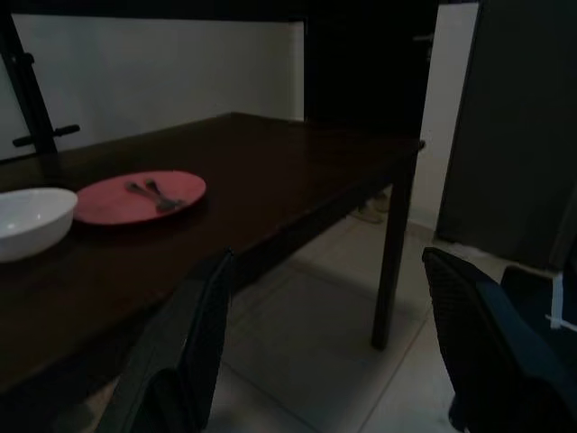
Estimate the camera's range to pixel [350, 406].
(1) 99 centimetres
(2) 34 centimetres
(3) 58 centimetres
1
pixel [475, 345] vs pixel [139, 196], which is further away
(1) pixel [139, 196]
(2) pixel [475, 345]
1
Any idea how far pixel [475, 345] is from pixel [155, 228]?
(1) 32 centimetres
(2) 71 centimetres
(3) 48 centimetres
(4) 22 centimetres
3
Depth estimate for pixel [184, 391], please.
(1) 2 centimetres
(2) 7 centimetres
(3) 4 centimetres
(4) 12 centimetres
2
